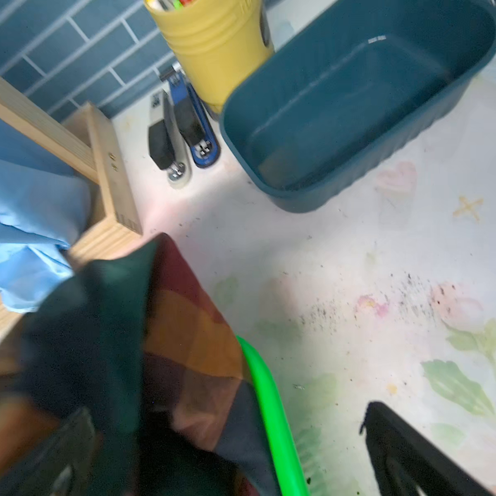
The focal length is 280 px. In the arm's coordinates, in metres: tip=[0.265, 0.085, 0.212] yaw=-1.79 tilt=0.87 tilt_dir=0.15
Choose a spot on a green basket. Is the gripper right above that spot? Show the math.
Green basket: at (278, 431)
Going straight down, the gripper lands at: (307, 380)
Error right in the image ≈ -0.007 m
Error up in the image ≈ -0.024 m
Image right, in the arm's axes = (cos(yaw), sin(yaw)) = (cos(-1.79), sin(-1.79)) = (-0.217, -0.976)
Image up, in the arm's axes = (-sin(yaw), cos(yaw)) = (0.976, -0.217)
Move = error right · image right + error up · image up = -0.007 · (-0.217, -0.976) + (-0.024) · (0.976, -0.217) = (-0.022, 0.012) m
Goal = tip + move = (0.265, 0.085) + (-0.022, 0.012) = (0.243, 0.097) m
Distance to move = √((-0.022)² + 0.012²) = 0.025 m
Lined up (within 0.02 m)? 0.025 ≥ 0.02, so no
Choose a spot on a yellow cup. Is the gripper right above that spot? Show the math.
Yellow cup: at (215, 33)
Going straight down, the gripper lands at: (307, 380)
Error right in the image ≈ -0.045 m
Error up in the image ≈ 0.303 m
Image right, in the arm's axes = (cos(yaw), sin(yaw)) = (cos(-1.79), sin(-1.79)) = (-0.217, -0.976)
Image up, in the arm's axes = (-sin(yaw), cos(yaw)) = (0.976, -0.217)
Move = error right · image right + error up · image up = -0.045 · (-0.217, -0.976) + 0.303 · (0.976, -0.217) = (0.305, -0.022) m
Goal = tip + move = (0.265, 0.085) + (0.305, -0.022) = (0.570, 0.063) m
Distance to move = √(0.305² + (-0.022)²) = 0.306 m
Lined up (within 0.02 m)? 0.306 ≥ 0.02, so no
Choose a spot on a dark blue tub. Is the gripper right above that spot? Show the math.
Dark blue tub: at (374, 71)
Going straight down, the gripper lands at: (307, 380)
Error right in the image ≈ 0.108 m
Error up in the image ≈ 0.324 m
Image right, in the arm's axes = (cos(yaw), sin(yaw)) = (cos(-1.79), sin(-1.79)) = (-0.217, -0.976)
Image up, in the arm's axes = (-sin(yaw), cos(yaw)) = (0.976, -0.217)
Move = error right · image right + error up · image up = 0.108 · (-0.217, -0.976) + 0.324 · (0.976, -0.217) = (0.293, -0.176) m
Goal = tip + move = (0.265, 0.085) + (0.293, -0.176) = (0.558, -0.091) m
Distance to move = √(0.293² + (-0.176)²) = 0.342 m
Lined up (within 0.02 m)? 0.342 ≥ 0.02, so no
